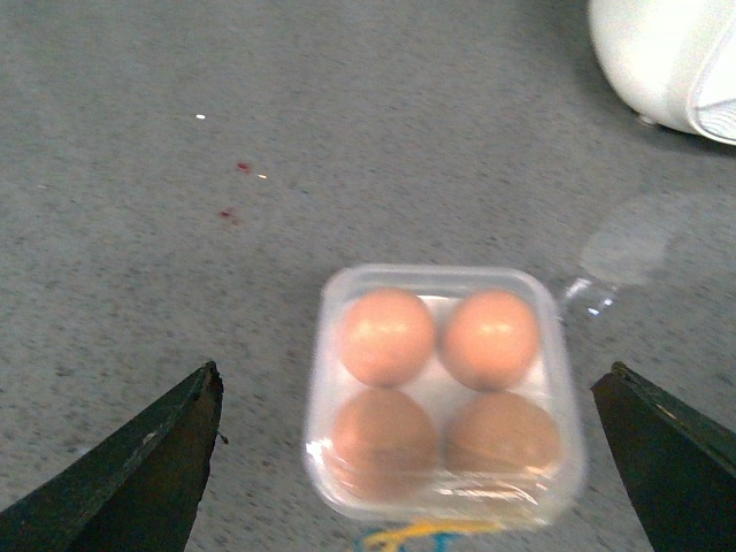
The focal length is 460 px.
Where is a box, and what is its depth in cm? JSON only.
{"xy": [426, 447], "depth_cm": 16.4}
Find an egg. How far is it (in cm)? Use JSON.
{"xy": [386, 328], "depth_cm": 18.3}
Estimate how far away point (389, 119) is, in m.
0.354
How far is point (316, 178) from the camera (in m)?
0.314
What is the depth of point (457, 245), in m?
0.281
